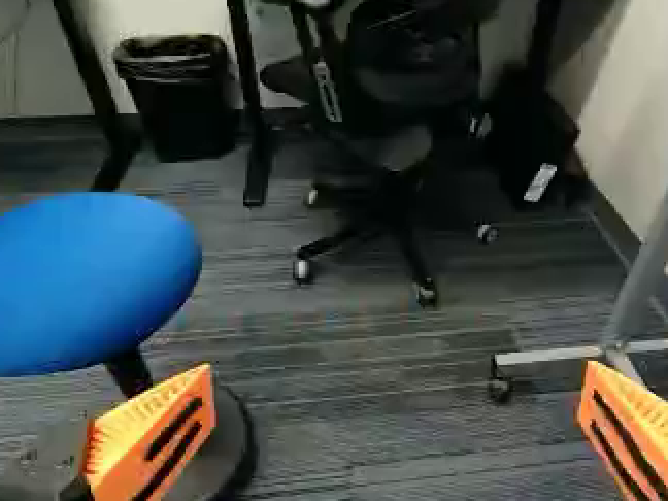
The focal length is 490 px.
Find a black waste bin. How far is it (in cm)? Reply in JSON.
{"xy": [176, 75], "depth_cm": 174.5}
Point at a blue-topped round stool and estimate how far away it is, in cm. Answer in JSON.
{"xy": [62, 285], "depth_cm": 59.0}
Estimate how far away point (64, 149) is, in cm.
200.7
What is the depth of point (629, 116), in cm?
147.9
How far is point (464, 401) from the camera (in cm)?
115.6
